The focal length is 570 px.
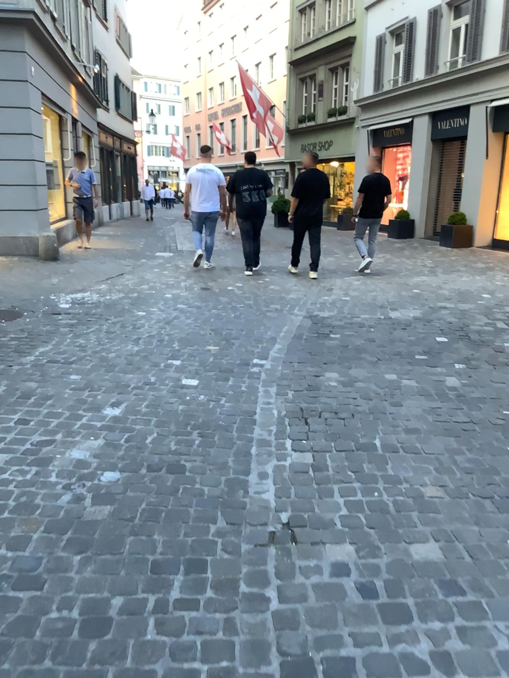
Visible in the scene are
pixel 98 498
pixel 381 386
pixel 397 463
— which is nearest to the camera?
pixel 98 498

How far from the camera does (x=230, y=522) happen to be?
2189mm

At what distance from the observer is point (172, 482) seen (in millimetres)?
2459

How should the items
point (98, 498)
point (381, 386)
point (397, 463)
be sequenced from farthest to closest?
point (381, 386)
point (397, 463)
point (98, 498)

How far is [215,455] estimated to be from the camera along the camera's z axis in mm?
2736

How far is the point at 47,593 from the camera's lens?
5.74 feet

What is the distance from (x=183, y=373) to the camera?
12.8 feet

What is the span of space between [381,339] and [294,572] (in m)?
3.11

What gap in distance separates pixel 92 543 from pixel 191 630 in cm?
55

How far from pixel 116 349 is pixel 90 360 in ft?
1.03

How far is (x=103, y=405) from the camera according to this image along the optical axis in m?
3.25

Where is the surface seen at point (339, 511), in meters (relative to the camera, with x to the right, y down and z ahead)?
(0.34, 0.72, 2.26)

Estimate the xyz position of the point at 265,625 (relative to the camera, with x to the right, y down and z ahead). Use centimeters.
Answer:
(3, 86, 167)

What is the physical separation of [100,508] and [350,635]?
107 cm

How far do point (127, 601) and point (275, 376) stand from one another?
230cm

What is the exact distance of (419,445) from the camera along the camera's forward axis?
285 centimetres

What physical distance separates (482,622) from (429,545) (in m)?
0.38

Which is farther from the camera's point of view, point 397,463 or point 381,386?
point 381,386

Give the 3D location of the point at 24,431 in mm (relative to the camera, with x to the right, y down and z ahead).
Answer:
(-1157, 505, 2859)

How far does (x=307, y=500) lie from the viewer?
92.4 inches

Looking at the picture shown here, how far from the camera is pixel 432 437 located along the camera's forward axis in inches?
116
